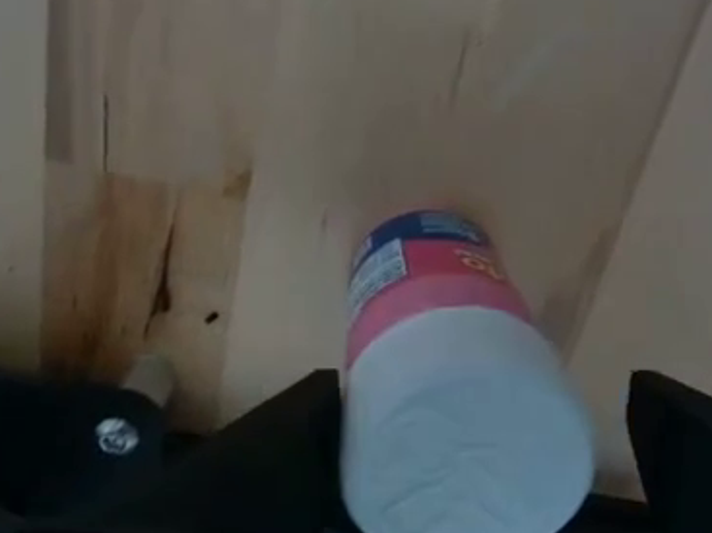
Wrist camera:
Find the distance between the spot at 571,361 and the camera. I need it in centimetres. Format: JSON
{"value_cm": 17.5}

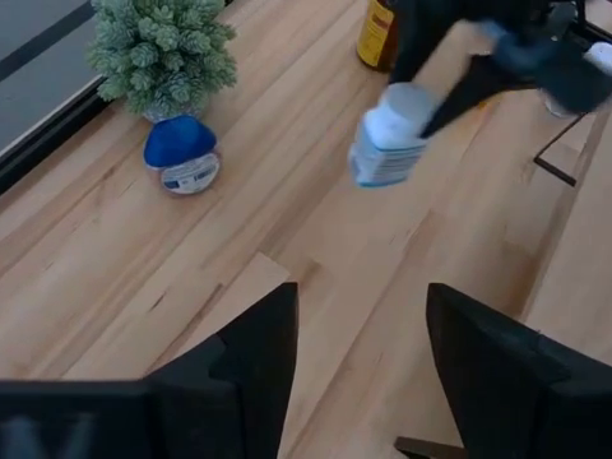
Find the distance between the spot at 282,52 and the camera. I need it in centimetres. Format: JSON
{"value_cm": 56.5}

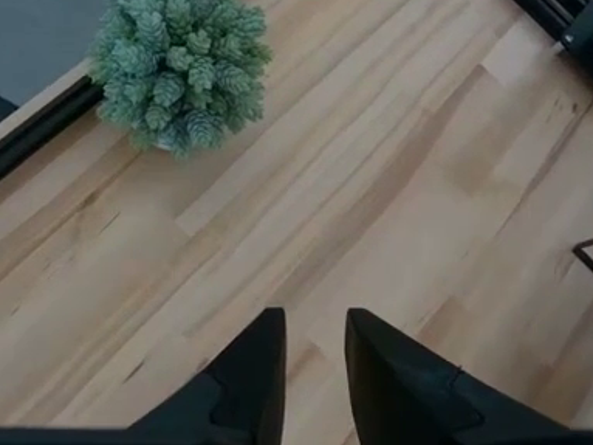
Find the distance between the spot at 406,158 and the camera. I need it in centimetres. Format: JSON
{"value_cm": 55.9}

